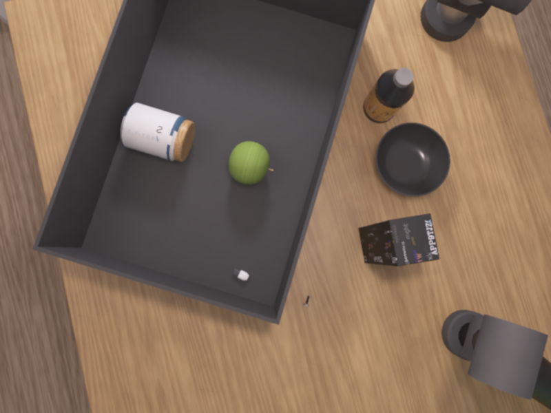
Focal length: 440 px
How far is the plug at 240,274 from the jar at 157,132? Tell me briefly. ~306mm
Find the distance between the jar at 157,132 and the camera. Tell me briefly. Depth: 793mm.
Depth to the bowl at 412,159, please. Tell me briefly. Maybe 888mm.
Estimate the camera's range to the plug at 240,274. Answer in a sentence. I'd say 846mm.
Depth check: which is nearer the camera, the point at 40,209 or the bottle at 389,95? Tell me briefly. Closer: the bottle at 389,95
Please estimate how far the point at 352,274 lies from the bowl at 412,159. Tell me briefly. Roughly 261mm in a straight line.
